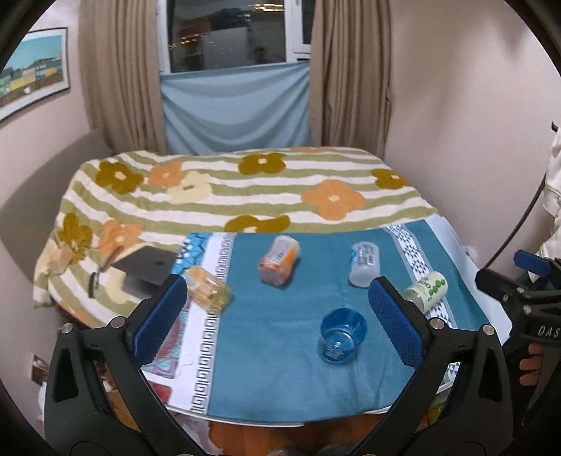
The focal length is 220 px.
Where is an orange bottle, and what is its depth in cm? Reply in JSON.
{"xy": [279, 265], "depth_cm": 37.6}
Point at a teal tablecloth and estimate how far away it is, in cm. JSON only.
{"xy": [281, 358], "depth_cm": 28.9}
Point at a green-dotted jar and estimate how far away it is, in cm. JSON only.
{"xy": [426, 291], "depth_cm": 29.5}
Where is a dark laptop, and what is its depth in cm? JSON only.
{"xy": [147, 263], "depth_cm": 59.5}
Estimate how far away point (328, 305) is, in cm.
36.2
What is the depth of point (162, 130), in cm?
135.6
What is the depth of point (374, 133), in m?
1.418
